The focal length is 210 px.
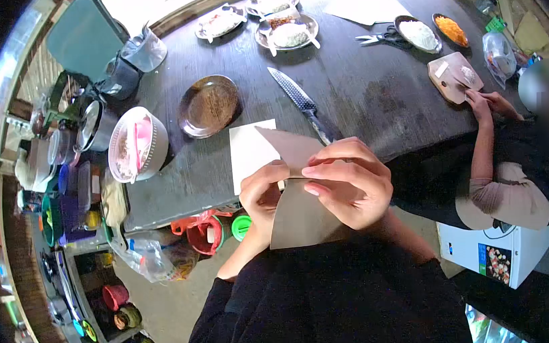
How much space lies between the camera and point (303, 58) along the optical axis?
52.0 cm

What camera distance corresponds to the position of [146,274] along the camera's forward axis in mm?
911

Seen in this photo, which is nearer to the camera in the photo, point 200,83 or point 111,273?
point 200,83

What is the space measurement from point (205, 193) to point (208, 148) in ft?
0.39

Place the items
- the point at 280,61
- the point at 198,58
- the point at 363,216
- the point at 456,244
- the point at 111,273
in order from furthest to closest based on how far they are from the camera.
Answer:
the point at 111,273 → the point at 456,244 → the point at 198,58 → the point at 280,61 → the point at 363,216

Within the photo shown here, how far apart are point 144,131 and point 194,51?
335 mm

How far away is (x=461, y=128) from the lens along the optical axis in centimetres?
41.7

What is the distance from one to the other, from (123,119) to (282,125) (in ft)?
1.58

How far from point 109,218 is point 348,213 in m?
0.77

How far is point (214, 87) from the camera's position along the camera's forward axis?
1.771 ft

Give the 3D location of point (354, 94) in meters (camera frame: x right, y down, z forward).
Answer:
(0.200, -0.202, 0.476)

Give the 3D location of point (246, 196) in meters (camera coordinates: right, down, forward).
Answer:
(-0.029, 0.026, 0.212)

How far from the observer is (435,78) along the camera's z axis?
1.420 feet

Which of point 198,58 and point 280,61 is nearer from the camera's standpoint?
point 280,61

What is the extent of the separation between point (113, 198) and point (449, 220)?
4.218 ft

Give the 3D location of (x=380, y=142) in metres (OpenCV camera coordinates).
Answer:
(0.255, -0.074, 0.450)

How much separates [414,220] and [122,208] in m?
1.71

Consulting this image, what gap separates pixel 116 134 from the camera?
1.594 feet

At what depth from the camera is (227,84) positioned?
53.2cm

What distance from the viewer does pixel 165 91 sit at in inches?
23.38

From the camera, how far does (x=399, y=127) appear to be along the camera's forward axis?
44.6cm

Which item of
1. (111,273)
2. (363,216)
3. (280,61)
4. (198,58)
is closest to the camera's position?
(363,216)
